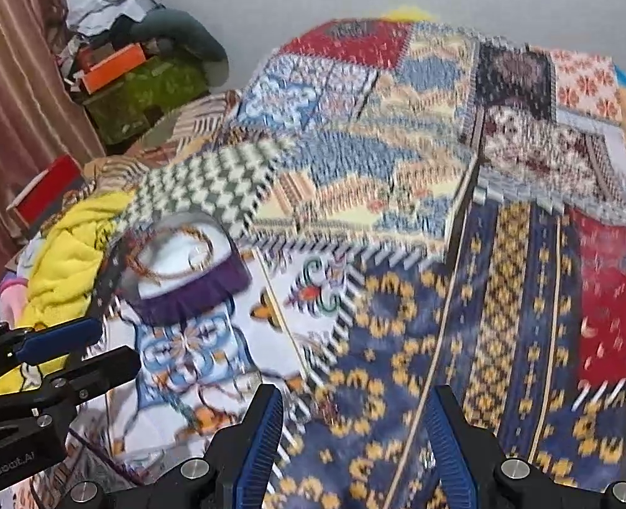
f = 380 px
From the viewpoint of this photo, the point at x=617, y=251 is 203 mm away.
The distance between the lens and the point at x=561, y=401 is 156 mm.
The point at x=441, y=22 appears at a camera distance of 1185 mm.
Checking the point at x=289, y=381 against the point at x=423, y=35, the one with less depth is the point at x=289, y=381.
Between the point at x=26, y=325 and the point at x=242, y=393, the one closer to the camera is the point at x=242, y=393.
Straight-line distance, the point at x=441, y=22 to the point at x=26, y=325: 1504 mm.
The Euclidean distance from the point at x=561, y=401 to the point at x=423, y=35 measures 733 mm.
